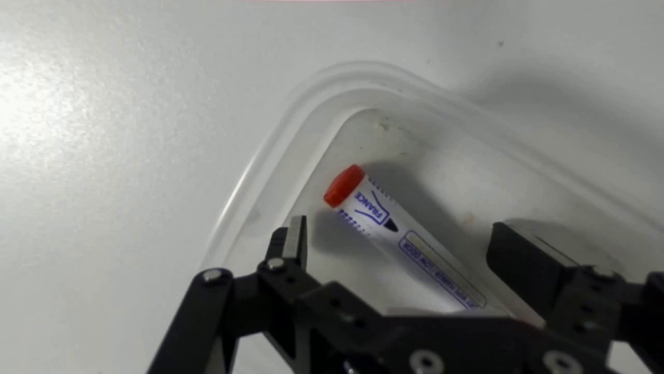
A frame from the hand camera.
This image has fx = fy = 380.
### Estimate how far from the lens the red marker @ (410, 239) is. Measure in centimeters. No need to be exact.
The red marker @ (410, 239) sits about 16 centimeters away.

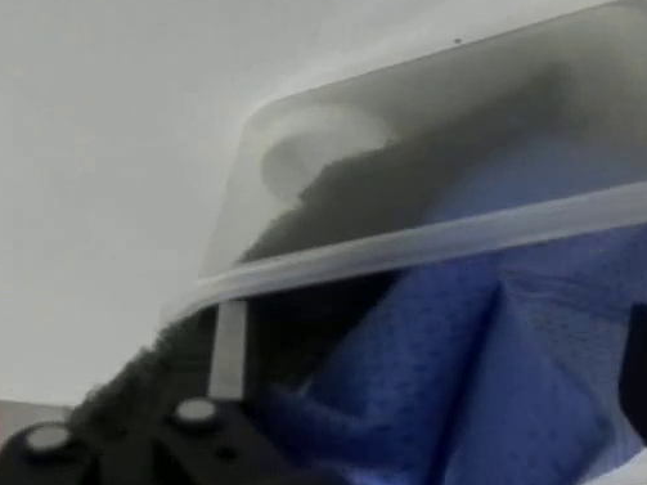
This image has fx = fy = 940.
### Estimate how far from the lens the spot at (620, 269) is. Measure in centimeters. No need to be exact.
The spot at (620, 269) sits about 18 centimeters away.

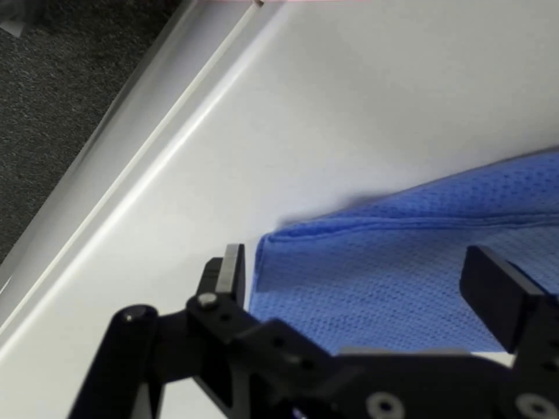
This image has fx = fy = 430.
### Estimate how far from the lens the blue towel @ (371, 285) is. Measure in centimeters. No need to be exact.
The blue towel @ (371, 285) sits about 20 centimeters away.

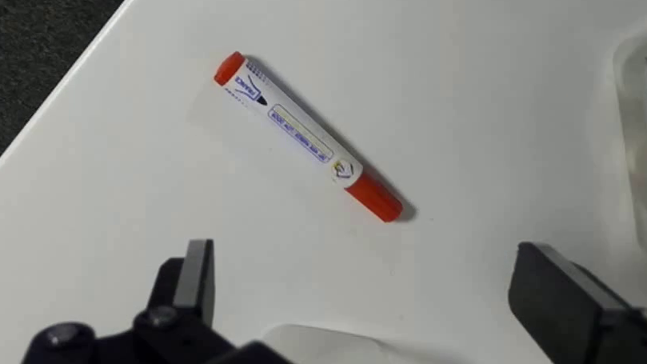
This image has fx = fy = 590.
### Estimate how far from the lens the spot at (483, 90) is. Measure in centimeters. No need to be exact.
The spot at (483, 90) sits about 34 centimeters away.

